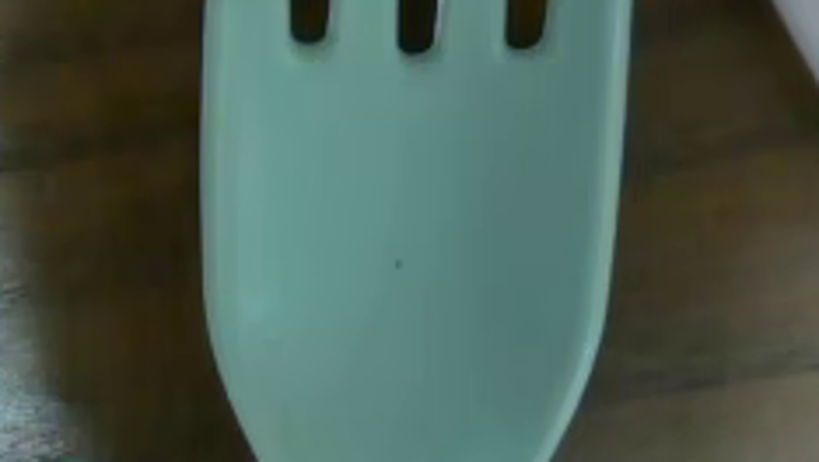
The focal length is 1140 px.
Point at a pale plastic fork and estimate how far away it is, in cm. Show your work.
Pixel: (407, 169)
Edges: (215, 344), (589, 362)
Size in the image = √((589 − 215)² + (362 − 344)²) = 374 px
True size ≈ 2.5 cm
Depth = focal length × true size ÷ size in the image = 1140 × 2.5 ÷ 374 = 7.6 cm
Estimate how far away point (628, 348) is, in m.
0.079
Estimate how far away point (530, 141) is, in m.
0.072
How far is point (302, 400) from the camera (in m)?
0.079
